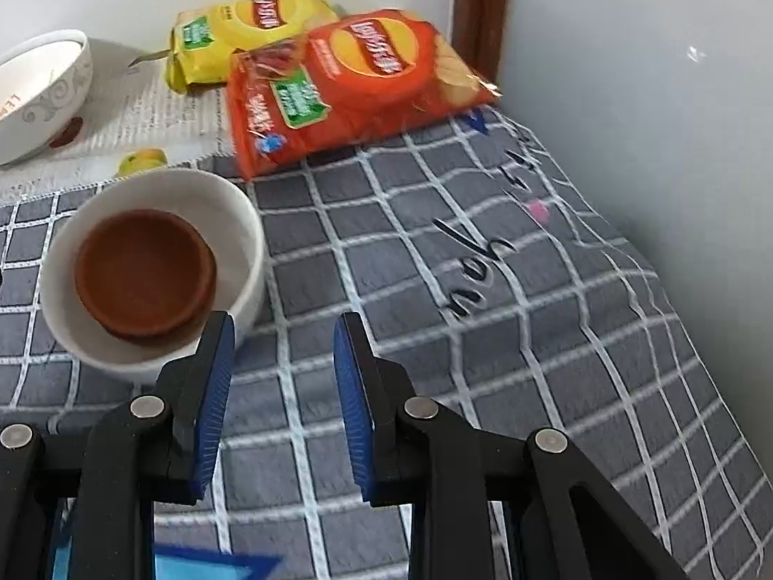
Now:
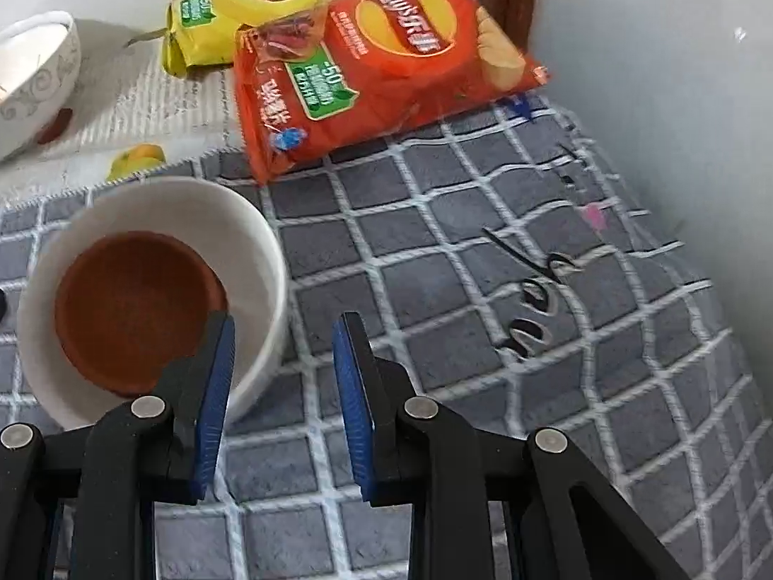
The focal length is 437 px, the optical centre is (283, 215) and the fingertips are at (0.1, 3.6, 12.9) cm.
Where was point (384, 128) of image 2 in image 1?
[353, 137]
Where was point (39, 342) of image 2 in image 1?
[56, 299]
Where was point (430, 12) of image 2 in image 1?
[395, 39]
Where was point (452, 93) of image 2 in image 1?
[411, 107]
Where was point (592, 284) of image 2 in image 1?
[528, 262]
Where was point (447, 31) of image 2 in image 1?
[409, 55]
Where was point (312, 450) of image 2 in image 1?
[282, 388]
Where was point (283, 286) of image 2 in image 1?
[262, 259]
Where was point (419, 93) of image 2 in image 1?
[384, 108]
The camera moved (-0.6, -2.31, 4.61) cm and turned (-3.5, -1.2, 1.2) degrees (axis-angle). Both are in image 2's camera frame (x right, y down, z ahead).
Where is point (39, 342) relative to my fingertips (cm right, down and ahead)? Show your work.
Match in image 1: (56, 299)
Lens distortion: too large to triangulate
Estimated depth ≈ 16.5 cm
Right of the camera ≈ -10.8 cm
Down from the camera ≈ 5.6 cm
Offset = (right, down, depth) - fingertips = (-10.8, 5.6, 16.5) - (0.1, 3.6, 12.9) = (-10.9, 2.0, 3.6) cm
Would closing now pinch that exact spot? no
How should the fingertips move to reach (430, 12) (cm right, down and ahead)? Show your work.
Match in image 1: (395, 39)
Lens distortion: too large to triangulate
Estimated depth ≈ 24.4 cm
Right of the camera ≈ 9.3 cm
Down from the camera ≈ -12.8 cm
Offset = (right, down, depth) - fingertips = (9.3, -12.8, 24.4) - (0.1, 3.6, 12.9) = (9.2, -16.4, 11.5) cm
Would closing now pinch that exact spot? no
